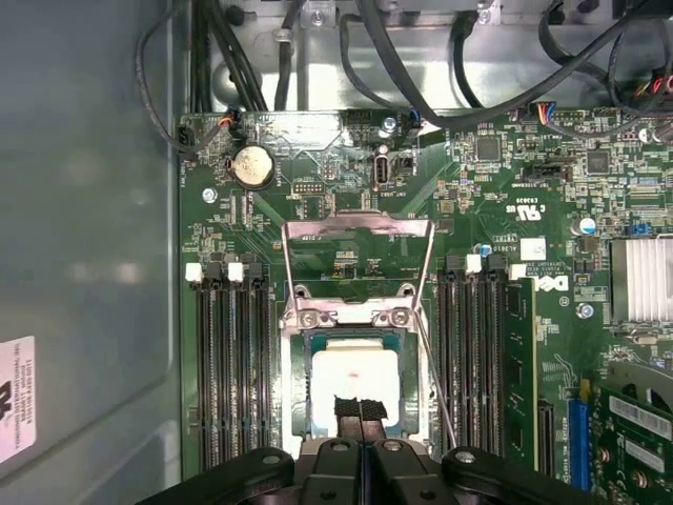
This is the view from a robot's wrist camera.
(1) Determine the distance from the socket at 299,406 to point 475,170. Reply in plain English.
Solution: Roughly 15.5 centimetres in a straight line.
(2) Is point 309,293 nearer to the point the photo was taken from than point 92,448? Yes or no?
Solution: no
(3) Point 381,37 to point 280,338, how far? Reply in plain English.
Solution: It's about 14.7 centimetres.
(4) The socket at 299,406 or point 113,97, farther from camera? Reply in plain English.
Solution: It would be the socket at 299,406.
